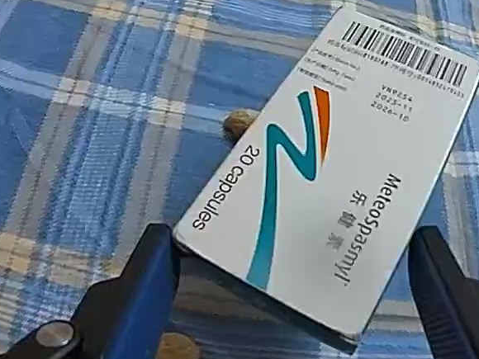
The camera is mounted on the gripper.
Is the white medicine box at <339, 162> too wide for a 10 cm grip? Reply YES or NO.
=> NO.
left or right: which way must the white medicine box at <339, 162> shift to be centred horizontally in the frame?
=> left
